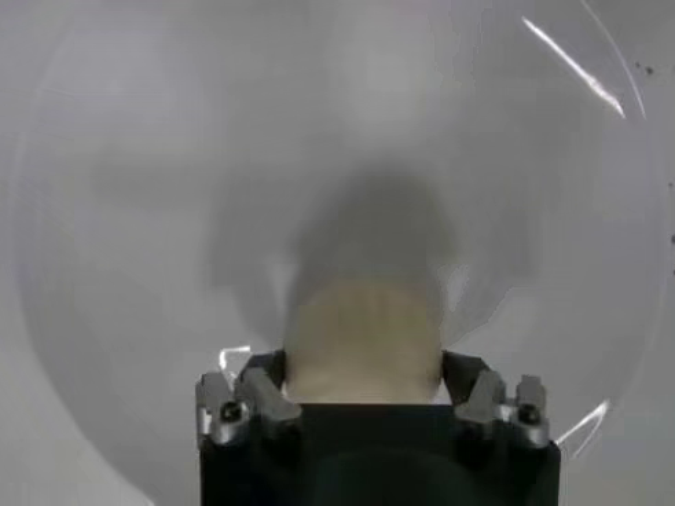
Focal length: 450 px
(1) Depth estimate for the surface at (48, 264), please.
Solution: Approximately 8.8 inches.
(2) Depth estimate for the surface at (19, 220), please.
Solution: Approximately 8.5 inches.
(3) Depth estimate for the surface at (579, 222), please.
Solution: Approximately 9.5 inches.
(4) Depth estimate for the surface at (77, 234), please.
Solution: Approximately 8.9 inches.
